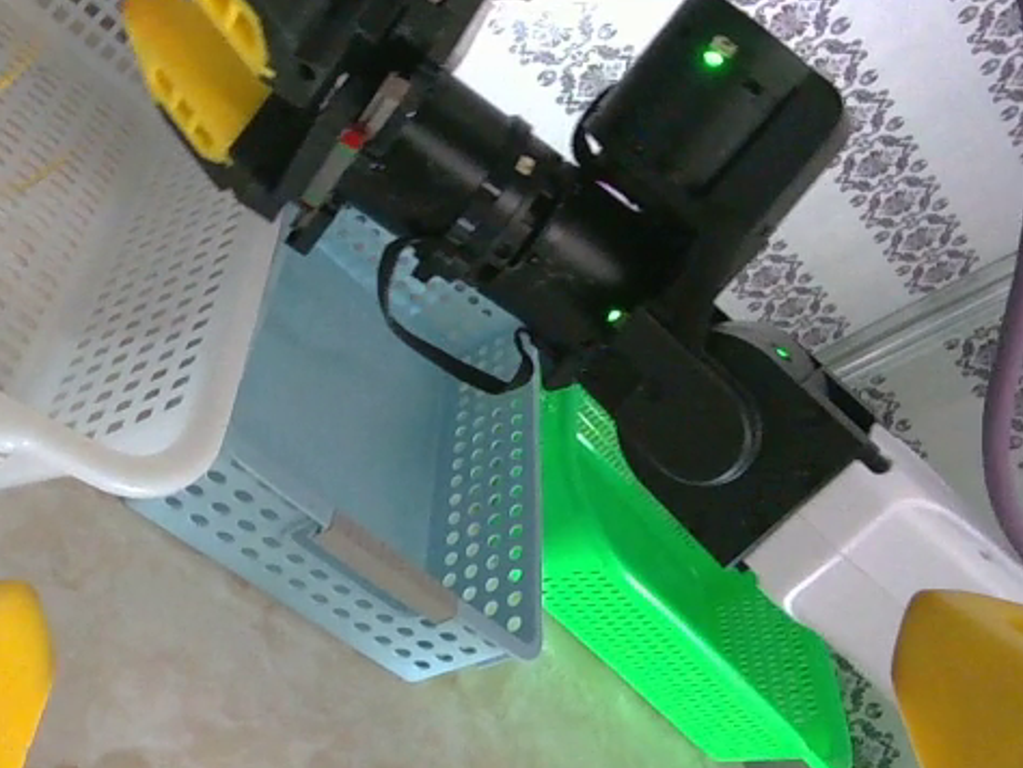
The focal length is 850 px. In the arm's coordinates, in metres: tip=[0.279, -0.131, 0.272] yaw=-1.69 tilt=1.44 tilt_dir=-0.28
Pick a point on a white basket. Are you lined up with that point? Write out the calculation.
White basket: at (26, 285)
Going straight down, the gripper lands: below the picture
Error right in the picture: about -0.021 m
Error up in the picture: about 0.255 m
Picture right, in the arm's axes = (cos(yaw), sin(yaw)) = (cos(-1.69), sin(-1.69)) = (-0.119, -0.993)
Picture up, in the arm's axes = (-sin(yaw), cos(yaw)) = (0.993, -0.119)
Move = error right * picture right + error up * picture up = -0.021 * (-0.119, -0.993) + 0.255 * (0.993, -0.119) = (0.256, -0.009) m
Goal = tip + move = (0.279, -0.131) + (0.256, -0.009) = (0.535, -0.140) m
Distance to move = sqrt(0.256^2 + (-0.009)^2) = 0.256 m
Lined up (within 0.02 m)? 0.256 >= 0.02, so no
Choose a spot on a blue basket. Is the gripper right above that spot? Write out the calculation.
Blue basket: at (365, 495)
Going straight down, the gripper lands: below the picture
Error right in the picture: about 0.199 m
Error up in the picture: about 0.281 m
Picture right, in the arm's axes = (cos(yaw), sin(yaw)) = (cos(-1.69), sin(-1.69)) = (-0.119, -0.993)
Picture up, in the arm's axes = (-sin(yaw), cos(yaw)) = (0.993, -0.119)
Move = error right * picture right + error up * picture up = 0.199 * (-0.119, -0.993) + 0.281 * (0.993, -0.119) = (0.255, -0.231) m
Goal = tip + move = (0.279, -0.131) + (0.255, -0.231) = (0.534, -0.362) m
Distance to move = sqrt(0.255^2 + (-0.231)^2) = 0.344 m
Lined up (within 0.02 m)? 0.344 >= 0.02, so no
